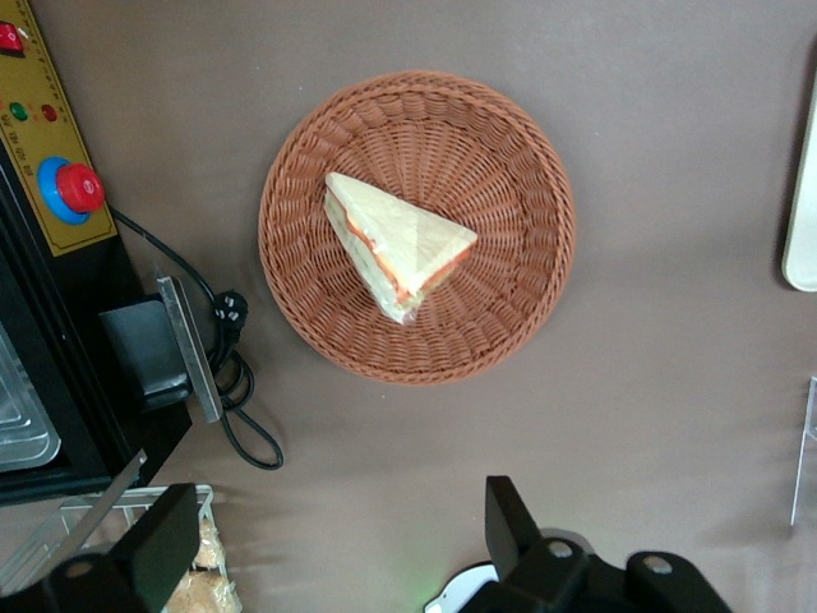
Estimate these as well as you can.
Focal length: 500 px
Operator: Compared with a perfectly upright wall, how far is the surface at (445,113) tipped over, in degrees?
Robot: 27
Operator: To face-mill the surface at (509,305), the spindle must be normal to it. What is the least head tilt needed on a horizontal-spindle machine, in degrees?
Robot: 34
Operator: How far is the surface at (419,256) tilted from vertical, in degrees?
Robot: 22
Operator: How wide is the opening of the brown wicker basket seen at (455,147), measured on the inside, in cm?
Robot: 27
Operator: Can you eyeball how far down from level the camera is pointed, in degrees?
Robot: 71
